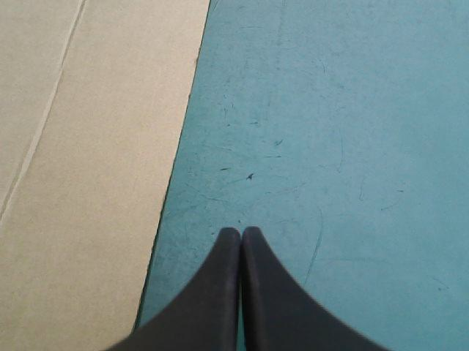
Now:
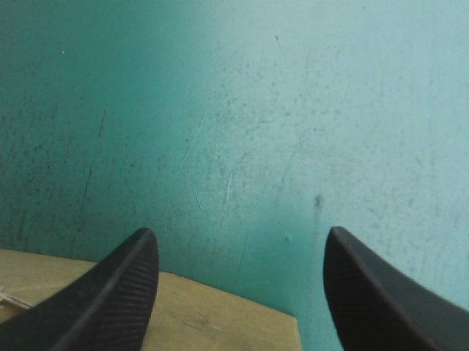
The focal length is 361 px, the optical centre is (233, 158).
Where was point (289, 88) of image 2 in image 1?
out of view
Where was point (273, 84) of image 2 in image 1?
out of view
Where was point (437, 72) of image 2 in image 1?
out of view
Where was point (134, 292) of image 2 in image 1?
on the gripper
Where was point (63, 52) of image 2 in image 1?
out of view
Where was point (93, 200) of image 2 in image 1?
out of view
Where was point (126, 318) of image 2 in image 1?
on the gripper
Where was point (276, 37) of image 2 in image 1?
out of view
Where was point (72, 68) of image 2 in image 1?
out of view
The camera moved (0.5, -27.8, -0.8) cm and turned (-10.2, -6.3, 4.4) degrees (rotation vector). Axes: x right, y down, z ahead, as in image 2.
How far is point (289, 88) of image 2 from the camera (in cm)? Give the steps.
In image 1: out of view, so can't triangulate
Estimated depth: about 30.3 cm
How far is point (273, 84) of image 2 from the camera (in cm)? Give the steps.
In image 1: out of view, so can't triangulate
Estimated depth: about 30.5 cm
